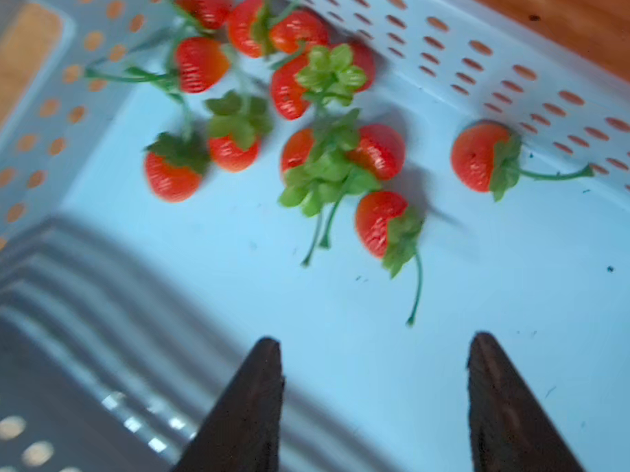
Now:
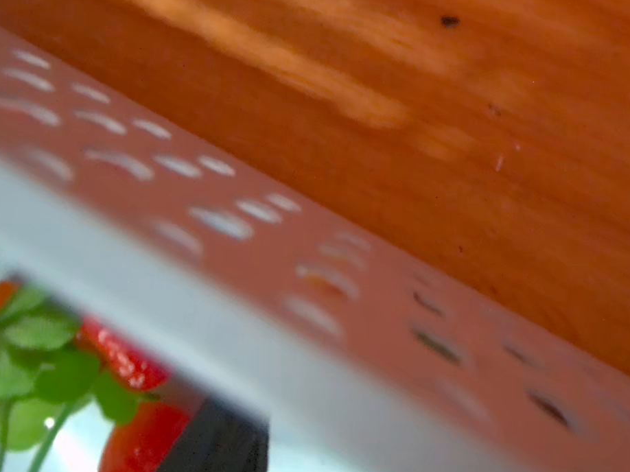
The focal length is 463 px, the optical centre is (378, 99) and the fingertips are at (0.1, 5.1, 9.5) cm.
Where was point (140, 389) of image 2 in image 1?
[388, 181]
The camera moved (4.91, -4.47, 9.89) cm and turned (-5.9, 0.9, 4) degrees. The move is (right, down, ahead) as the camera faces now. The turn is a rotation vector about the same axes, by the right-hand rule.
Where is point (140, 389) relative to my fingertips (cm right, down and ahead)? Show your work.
Match in image 1: (388, 181)
Lens distortion: small
Without the rotation = (388, 181) rotated by (5.9, -0.9, -4) degrees = (385, 132)
Parallax in y = 132 - 389 = -257 px
Pixels from centre = 132 - 99 = 33 px
Depth = (focal length × move down - pixels from centre × move ahead) / parallax = (463 × (-4.47) - 33 × 9.89) / (-257) = (-2069.61 - 326.37) / (-257) = -2395.98 / (-257) = 9.3 cm
Right of the camera ≈ -4.8 cm
Down from the camera ≈ 5.5 cm
From the fingertips = (right, down, depth) - fingertips = (-4.8, 5.5, 9.3) - (0.1, 5.1, 9.5) = (-4.9, 0.4, -0.2) cm
Is that point where the fingertips would close? maybe
